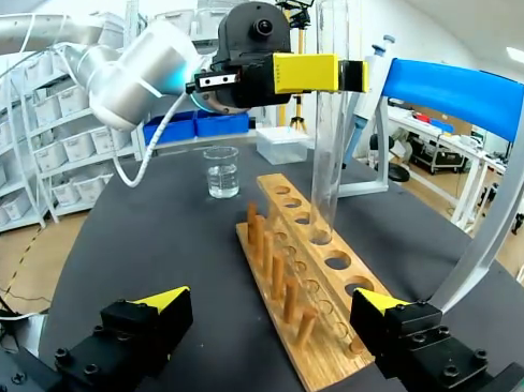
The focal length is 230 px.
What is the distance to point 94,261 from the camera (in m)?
0.268

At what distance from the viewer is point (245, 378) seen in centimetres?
14.8

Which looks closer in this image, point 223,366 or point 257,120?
point 223,366

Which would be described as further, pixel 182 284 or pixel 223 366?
pixel 182 284

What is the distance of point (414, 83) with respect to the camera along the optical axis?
0.224 m

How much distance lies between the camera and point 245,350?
174 mm

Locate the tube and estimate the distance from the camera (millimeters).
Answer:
[329,144], 142 millimeters

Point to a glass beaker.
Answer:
(220, 170)

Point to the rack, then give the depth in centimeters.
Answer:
(300, 267), 25.1 centimeters

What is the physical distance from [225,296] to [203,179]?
32.0cm

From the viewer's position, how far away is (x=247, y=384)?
142 millimetres

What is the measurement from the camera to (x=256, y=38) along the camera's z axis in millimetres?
179

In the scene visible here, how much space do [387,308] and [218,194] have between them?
37.2cm

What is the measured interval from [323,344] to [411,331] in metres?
0.141

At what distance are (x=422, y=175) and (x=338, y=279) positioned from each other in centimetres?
315.0

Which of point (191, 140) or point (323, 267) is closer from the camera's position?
point (323, 267)

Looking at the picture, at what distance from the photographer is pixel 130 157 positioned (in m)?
1.829

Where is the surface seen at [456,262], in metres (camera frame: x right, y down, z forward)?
(0.297, 0.098, 0.241)

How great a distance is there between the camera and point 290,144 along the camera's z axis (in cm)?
54.8

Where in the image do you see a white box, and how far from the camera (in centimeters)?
(279, 144), 53.8 centimeters

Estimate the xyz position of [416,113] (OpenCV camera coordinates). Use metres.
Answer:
(1.481, -0.835, 1.735)
